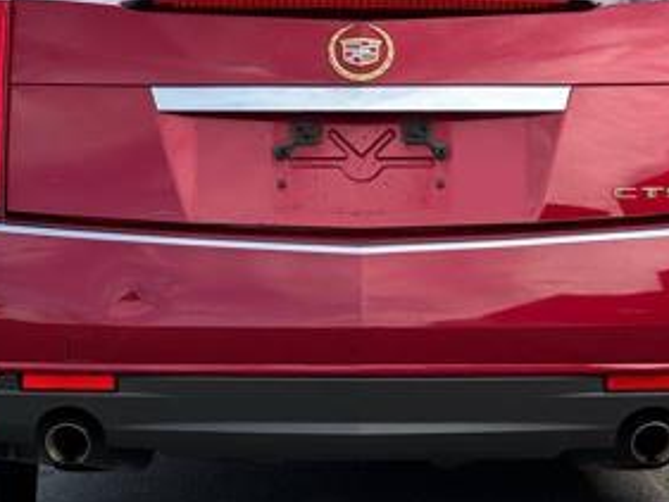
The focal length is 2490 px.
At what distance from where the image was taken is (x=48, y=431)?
205 inches

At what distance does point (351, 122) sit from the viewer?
200 inches

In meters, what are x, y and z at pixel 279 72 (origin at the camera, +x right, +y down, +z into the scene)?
(-0.11, -0.36, 5.08)

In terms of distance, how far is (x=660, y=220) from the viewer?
16.8 feet

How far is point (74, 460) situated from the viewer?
206 inches

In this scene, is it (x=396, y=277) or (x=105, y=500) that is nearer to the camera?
(x=396, y=277)

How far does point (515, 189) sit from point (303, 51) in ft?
1.70

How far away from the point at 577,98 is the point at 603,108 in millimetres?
59

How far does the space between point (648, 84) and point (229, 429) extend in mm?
1118

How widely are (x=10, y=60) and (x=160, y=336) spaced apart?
69 cm

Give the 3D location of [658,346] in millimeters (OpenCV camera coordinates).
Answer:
(656, 193, 5047)

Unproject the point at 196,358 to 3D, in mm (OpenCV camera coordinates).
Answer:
(-277, 215, 5021)

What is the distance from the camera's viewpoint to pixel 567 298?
5016mm

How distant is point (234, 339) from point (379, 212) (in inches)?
15.3

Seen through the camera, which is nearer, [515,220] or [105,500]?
[515,220]

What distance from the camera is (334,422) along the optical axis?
16.6 ft

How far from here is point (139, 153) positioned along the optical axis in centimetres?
510

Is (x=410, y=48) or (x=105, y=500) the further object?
(x=105, y=500)

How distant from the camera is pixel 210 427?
5076 mm

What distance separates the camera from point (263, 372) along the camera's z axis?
5.01 metres

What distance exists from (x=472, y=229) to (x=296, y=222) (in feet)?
1.17
